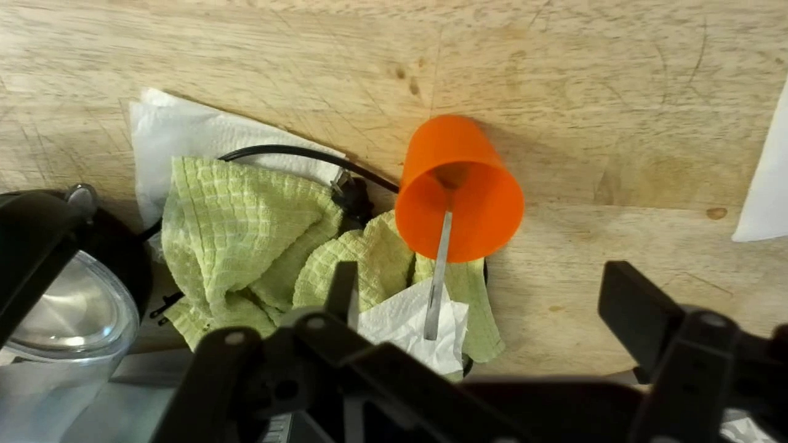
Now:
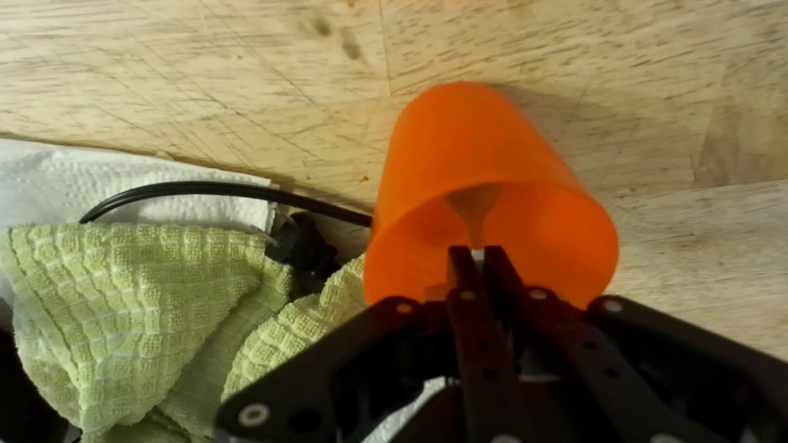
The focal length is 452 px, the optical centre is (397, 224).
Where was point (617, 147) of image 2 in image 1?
[553, 171]
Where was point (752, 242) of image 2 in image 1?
[623, 242]
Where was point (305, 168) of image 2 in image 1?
[366, 151]
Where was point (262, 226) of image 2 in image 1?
[330, 182]
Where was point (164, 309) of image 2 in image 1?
[272, 222]
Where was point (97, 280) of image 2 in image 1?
[233, 198]
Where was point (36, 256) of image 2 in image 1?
[198, 176]
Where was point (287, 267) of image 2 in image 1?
[340, 210]
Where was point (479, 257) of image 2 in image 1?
moved
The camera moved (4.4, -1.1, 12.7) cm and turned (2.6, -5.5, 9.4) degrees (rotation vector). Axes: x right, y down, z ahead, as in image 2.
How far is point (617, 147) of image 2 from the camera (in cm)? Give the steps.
In image 1: (553, 171)
Lens distortion: small
Without the rotation = (553, 171) rotated by (-2.6, 5.5, -9.4) degrees = (593, 161)
Parallax in x = 593 − 617 = -24 px
Pixels from centre = 593 − 397 = 196 px
Depth = (focal length × move right − pixels from centre × move ahead) / parallax = (452 × 4.4 − 196 × 12.7) / (-24) = (1988.8 − 2489.2) / (-24) = -500.4 / (-24) = 20.8 cm
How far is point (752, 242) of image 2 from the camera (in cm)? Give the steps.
In image 1: (623, 242)
Lens distortion: small
Without the rotation = (623, 242) rotated by (-2.6, 5.5, -9.4) degrees = (682, 221)
Parallax in x = 682 − 752 = -70 px
Pixels from centre = 682 − 397 = 285 px
Depth = (focal length × move right − pixels from centre × move ahead) / parallax = (452 × 4.4 − 285 × 12.7) / (-70) = (1988.8 − 3619.5) / (-70) = -1630.7 / (-70) = 23.3 cm
